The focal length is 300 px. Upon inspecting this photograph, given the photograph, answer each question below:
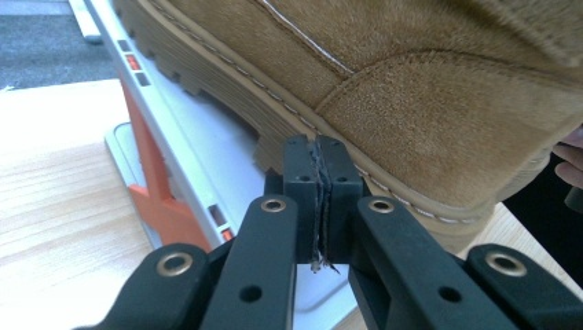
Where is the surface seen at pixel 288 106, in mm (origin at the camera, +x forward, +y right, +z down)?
(123, -1, -24)

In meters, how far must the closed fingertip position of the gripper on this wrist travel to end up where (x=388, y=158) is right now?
0.030

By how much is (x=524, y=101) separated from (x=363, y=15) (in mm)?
52

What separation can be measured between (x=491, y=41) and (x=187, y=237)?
0.548 feet

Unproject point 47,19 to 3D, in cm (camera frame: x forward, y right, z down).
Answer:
(114.4, -94.2, -56.1)

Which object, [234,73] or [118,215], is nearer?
[234,73]

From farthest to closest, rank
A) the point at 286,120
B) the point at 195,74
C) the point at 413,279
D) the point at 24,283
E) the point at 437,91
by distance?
1. the point at 24,283
2. the point at 195,74
3. the point at 286,120
4. the point at 437,91
5. the point at 413,279

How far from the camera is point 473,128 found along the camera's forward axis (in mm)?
91

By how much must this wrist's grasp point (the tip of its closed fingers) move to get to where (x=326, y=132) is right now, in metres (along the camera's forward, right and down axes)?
(0.001, 0.008, -0.007)

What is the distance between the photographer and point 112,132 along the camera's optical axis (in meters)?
0.304

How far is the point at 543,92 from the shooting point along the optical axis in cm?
8.1

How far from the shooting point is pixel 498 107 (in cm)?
8.6

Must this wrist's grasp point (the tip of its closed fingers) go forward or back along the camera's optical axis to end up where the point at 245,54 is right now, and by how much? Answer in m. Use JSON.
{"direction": "forward", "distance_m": 0.020}

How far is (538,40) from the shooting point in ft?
0.232

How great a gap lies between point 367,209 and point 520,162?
63 millimetres

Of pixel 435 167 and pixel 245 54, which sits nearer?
pixel 435 167

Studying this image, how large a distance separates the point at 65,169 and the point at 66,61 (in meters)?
1.076

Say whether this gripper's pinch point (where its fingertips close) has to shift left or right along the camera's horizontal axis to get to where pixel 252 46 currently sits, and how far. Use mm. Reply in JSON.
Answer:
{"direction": "left", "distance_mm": 21}

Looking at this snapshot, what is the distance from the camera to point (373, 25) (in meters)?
0.090

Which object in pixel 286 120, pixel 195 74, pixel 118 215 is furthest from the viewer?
pixel 118 215

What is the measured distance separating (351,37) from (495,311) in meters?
0.082

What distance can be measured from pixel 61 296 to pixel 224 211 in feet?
0.638

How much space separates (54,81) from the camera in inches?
39.93

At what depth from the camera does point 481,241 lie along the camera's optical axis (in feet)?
1.436

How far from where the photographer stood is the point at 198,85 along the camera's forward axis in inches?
5.87

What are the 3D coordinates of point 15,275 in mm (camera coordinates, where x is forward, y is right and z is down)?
(222, -206, 83)

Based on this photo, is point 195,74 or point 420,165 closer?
point 420,165
